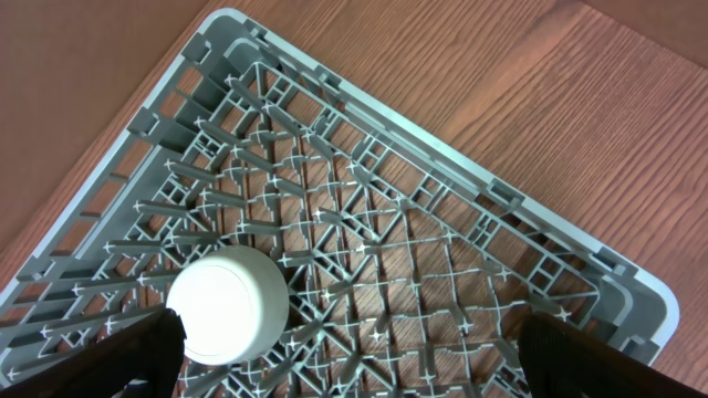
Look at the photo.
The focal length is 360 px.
In terms of distance to the camera, between the spot at (x=505, y=152) and the spot at (x=197, y=279) the larger belongs to the spot at (x=505, y=152).
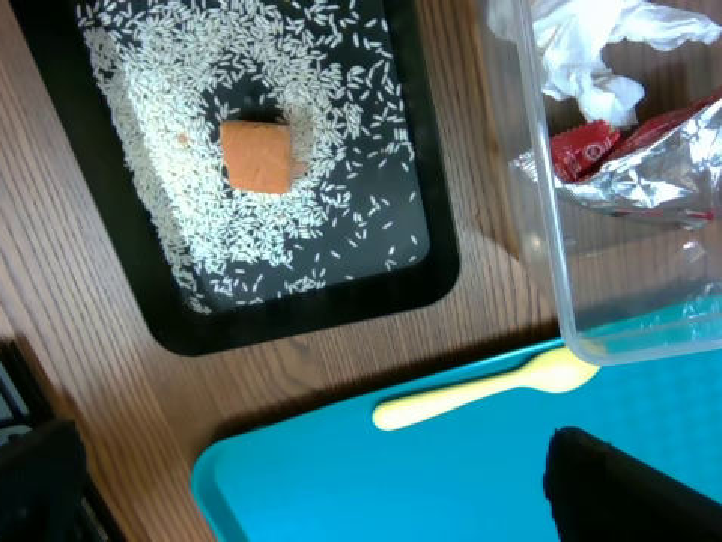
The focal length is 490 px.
In terms of distance to the camera, between the spot at (x=668, y=461) and the spot at (x=173, y=289) the larger belongs to the spot at (x=668, y=461).
